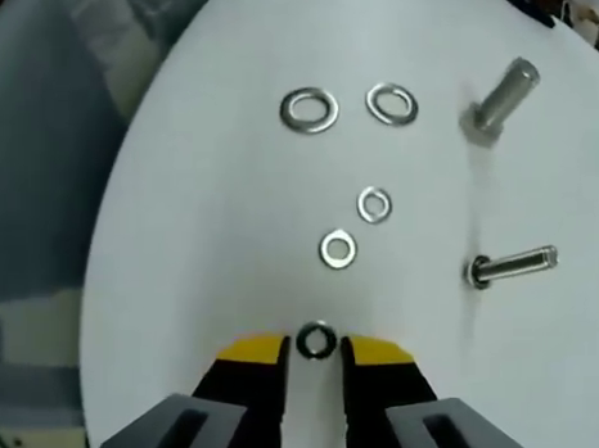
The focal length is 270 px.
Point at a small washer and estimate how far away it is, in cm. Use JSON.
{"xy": [386, 87], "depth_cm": 16.5}
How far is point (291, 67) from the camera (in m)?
0.172
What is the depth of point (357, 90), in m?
0.164
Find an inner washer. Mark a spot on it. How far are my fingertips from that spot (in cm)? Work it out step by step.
Where the fingertips would meet: pixel (312, 342), depth ≈ 12.5 cm
Inner washer: pixel (305, 126), depth ≈ 15.5 cm
Forward = object depth - fingertip depth = 15.5 - 12.5 = 3.0 cm
Right of the fingertips ≈ -0.4 cm
Down from the fingertips ≈ -11.6 cm
Total distance = √(forward² + right² + down²) = √(3.0² + (-0.4)² + (-11.6)²) = 12.0 cm
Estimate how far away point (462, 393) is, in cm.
10.9
